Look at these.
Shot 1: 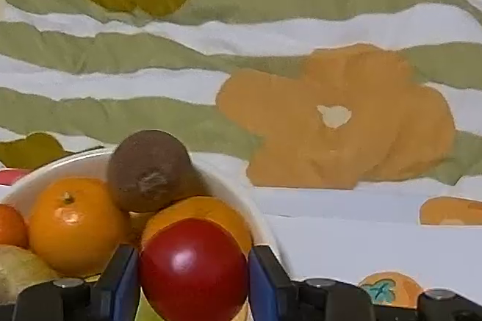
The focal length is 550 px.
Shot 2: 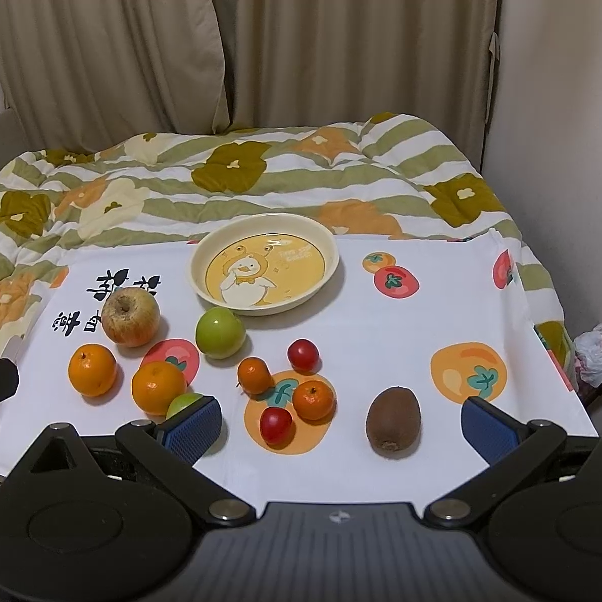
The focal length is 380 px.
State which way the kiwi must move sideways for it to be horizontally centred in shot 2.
left
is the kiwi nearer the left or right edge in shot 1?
left
